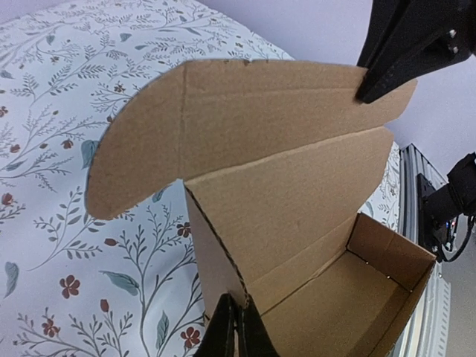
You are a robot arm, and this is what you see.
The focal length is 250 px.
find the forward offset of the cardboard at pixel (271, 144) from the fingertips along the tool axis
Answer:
0.045 m ahead.
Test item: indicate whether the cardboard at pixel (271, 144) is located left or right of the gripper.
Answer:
Easy: right.
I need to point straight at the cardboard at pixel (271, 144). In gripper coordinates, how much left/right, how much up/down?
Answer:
Go 0.015 m to the right and 0.052 m up.
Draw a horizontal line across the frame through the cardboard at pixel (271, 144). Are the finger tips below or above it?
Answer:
In the frame, the finger tips are below the cardboard at pixel (271, 144).
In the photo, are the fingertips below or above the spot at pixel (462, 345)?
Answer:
In the photo, the fingertips are above the spot at pixel (462, 345).
